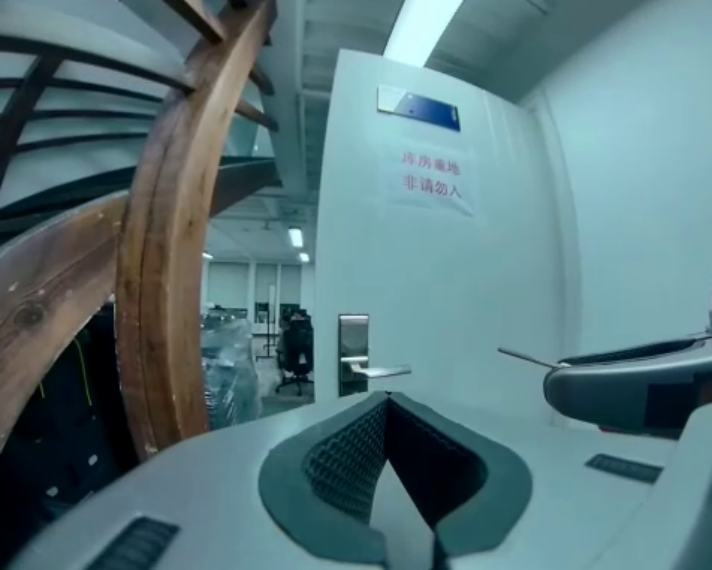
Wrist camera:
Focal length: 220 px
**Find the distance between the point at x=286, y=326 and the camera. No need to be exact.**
around 128 in

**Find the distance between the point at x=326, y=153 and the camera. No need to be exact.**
around 21 in

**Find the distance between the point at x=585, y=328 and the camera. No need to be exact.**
around 21 in

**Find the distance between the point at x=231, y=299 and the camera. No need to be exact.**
around 149 in

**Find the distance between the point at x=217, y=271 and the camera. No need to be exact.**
around 148 in

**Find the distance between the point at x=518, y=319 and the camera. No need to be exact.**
around 23 in

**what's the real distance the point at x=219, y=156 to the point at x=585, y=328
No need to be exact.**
around 50 in

